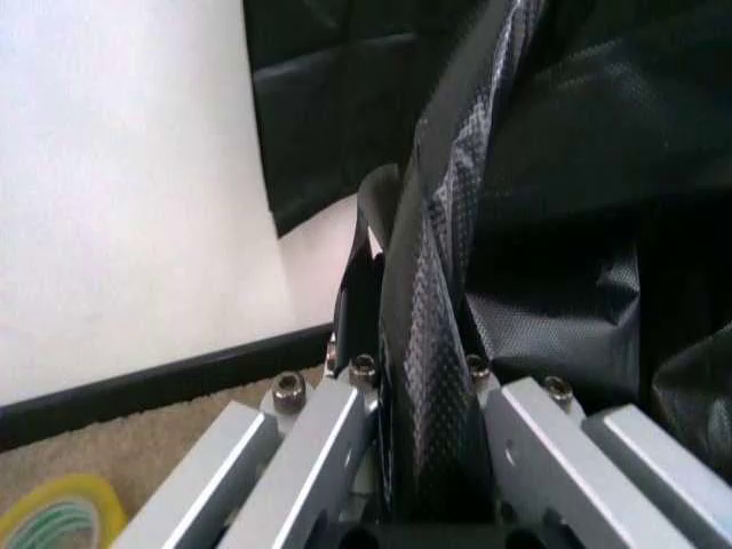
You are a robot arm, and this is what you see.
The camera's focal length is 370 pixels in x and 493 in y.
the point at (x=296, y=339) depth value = 0.494m
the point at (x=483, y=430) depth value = 0.091m
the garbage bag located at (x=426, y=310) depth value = 0.089m
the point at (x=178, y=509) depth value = 0.063m
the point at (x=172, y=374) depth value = 0.451m
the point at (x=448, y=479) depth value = 0.088m
